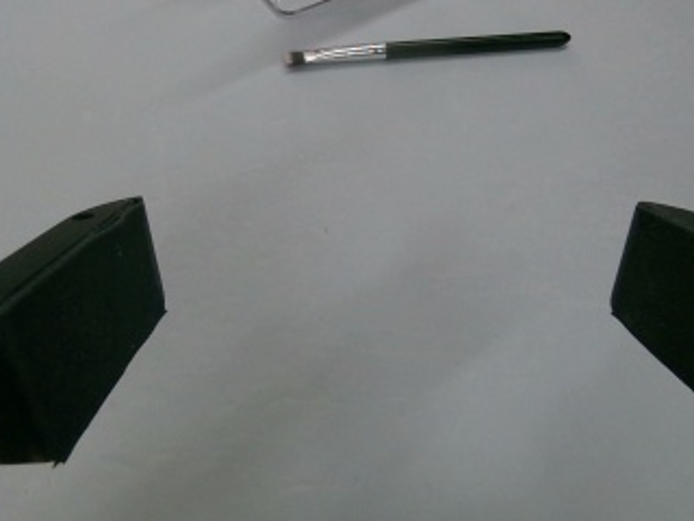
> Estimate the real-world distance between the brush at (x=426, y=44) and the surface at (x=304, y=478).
Roughly 203 millimeters.
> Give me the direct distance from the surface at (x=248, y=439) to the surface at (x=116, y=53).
Roughly 186 millimeters.
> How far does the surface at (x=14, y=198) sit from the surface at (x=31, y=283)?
Roughly 148 millimeters.
